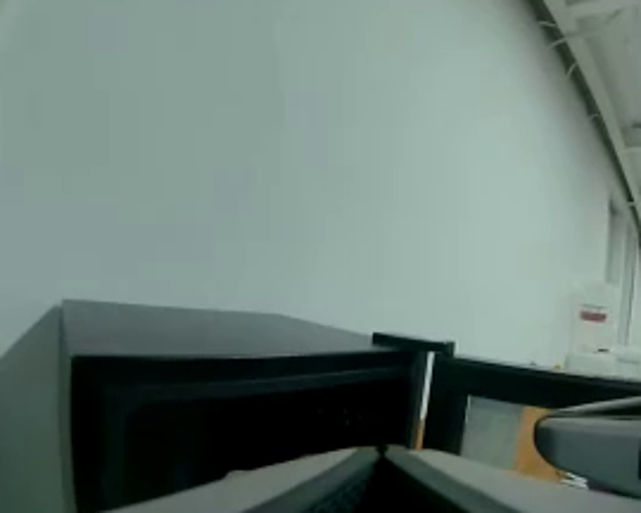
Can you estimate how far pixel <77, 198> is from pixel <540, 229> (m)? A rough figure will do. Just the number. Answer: 1.61
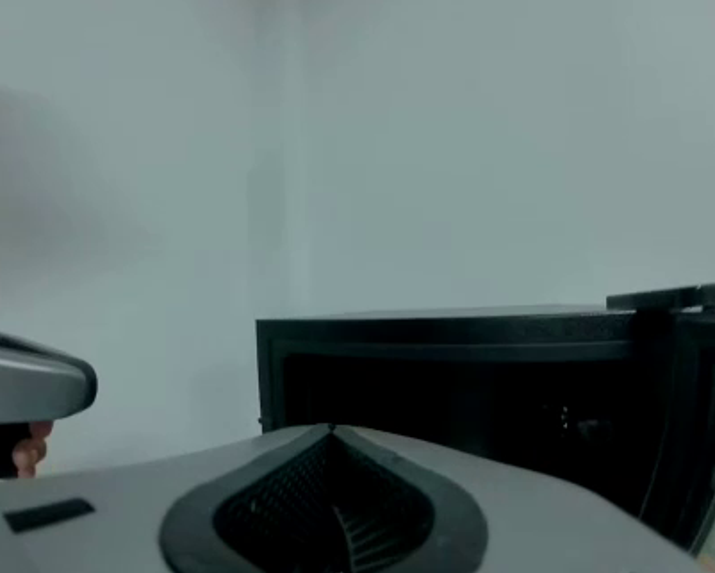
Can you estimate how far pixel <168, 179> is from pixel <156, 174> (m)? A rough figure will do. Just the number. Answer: 0.03
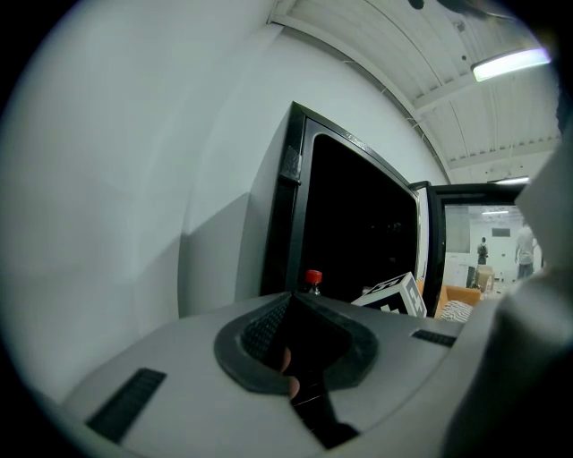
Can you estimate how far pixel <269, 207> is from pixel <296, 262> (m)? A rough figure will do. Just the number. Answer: 0.06
